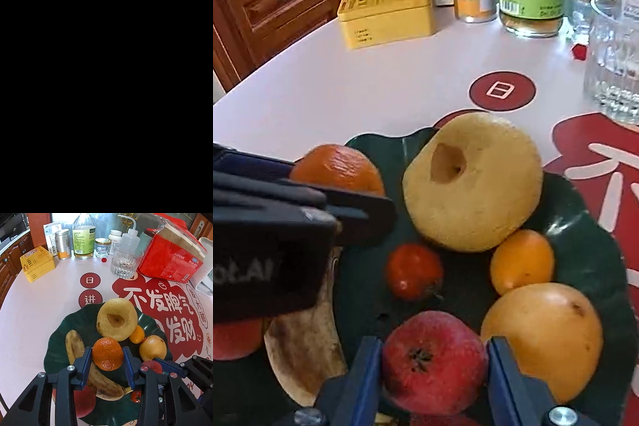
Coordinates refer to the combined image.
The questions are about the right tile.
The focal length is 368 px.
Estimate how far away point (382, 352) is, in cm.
11.5
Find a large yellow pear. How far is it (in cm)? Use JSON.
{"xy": [471, 183], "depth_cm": 15.9}
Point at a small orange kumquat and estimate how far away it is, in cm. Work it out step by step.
Pixel: (522, 261)
Edges: (489, 269), (553, 251)
Span in pixels = √((553 − 489)² + (269 − 251)²) = 66 px
Physical span ≈ 3.3 cm
Depth = focal length × physical span / span in pixels = 368 × 3.3 / 66 = 18.4 cm
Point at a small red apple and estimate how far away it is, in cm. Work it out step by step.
Pixel: (432, 360)
Edges: (382, 364), (486, 364)
Span in pixels = 486 − 382 = 104 px
Physical span ≈ 3.2 cm
Depth = focal length × physical span / span in pixels = 368 × 3.2 / 104 = 11.3 cm
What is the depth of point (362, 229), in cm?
11.9
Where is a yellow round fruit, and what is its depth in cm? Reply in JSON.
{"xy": [546, 336], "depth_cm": 12.9}
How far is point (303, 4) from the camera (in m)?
1.060
